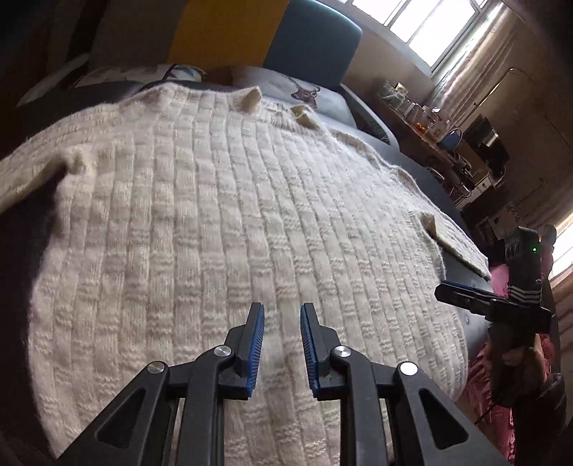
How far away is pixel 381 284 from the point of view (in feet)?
0.624

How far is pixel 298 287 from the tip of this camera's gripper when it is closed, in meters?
0.027

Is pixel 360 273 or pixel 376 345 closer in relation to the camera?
pixel 376 345

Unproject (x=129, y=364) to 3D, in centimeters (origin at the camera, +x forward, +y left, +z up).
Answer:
(8.4, 8.0, -5.9)

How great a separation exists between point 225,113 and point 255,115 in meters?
0.046

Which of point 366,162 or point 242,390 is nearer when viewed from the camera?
point 242,390

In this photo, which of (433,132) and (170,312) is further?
(433,132)

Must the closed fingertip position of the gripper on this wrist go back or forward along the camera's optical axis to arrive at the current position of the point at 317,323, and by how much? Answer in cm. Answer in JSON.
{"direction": "back", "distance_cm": 3.2}

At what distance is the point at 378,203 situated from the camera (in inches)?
10.89

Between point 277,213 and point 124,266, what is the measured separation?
0.123 meters

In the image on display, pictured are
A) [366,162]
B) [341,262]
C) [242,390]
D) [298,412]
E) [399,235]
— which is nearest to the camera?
[242,390]

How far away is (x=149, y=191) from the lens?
0.455ft

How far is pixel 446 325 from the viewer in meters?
0.204

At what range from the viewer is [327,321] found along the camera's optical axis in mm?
148

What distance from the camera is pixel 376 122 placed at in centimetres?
65.3

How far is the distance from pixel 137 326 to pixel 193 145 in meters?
0.168

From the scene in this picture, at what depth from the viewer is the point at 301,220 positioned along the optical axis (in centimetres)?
18.8

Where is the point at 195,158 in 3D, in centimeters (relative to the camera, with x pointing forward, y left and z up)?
(17.6, 7.8, 8.3)

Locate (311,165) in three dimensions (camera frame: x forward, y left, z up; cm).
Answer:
(24.7, -3.5, 10.1)

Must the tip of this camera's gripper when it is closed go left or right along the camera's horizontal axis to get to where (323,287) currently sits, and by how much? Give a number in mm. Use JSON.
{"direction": "right", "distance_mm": 31}

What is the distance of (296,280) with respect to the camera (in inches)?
6.10

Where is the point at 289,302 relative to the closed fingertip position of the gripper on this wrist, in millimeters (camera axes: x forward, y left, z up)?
(14, -6, 0)

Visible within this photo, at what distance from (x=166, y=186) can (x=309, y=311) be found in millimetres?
136

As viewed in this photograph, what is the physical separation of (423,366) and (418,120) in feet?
4.551

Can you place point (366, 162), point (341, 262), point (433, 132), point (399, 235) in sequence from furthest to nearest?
point (433, 132)
point (366, 162)
point (399, 235)
point (341, 262)

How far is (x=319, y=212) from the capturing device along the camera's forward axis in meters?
0.204

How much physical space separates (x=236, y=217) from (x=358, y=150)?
29.3cm
